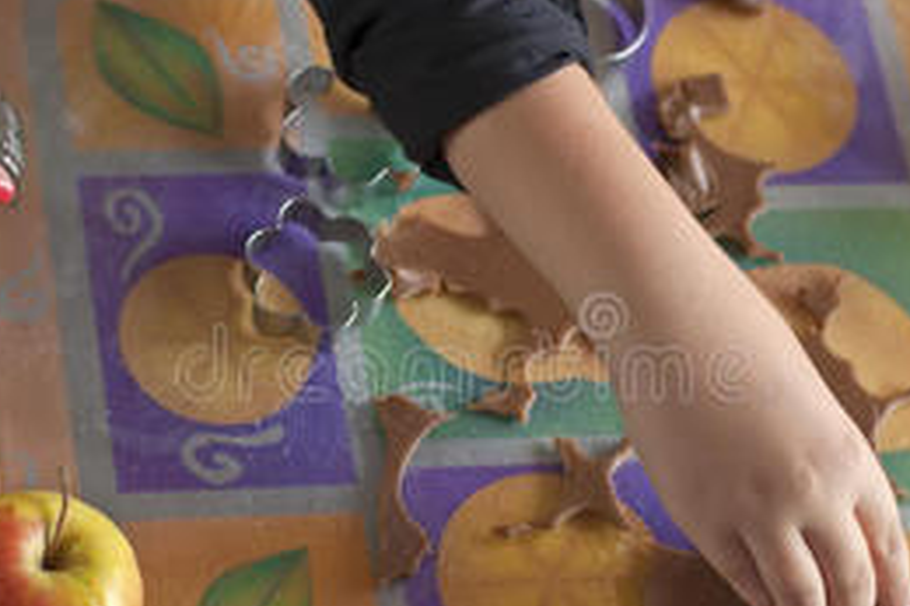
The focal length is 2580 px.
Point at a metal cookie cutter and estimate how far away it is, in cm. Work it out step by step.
Position in the image: (323, 236)
Endpoints: (243, 257), (386, 274)
Apparent span = √((386 - 243)² + (274 - 257)²) = 144 px
Real span ≈ 5.4 cm
Distance = focal length × real span / apparent span = 2580 × 5.4 / 144 = 96.8 cm
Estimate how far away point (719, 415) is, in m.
0.863
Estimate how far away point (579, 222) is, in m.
0.880
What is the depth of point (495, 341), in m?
0.958
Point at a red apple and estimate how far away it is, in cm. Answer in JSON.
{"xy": [40, 593], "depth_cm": 83.0}
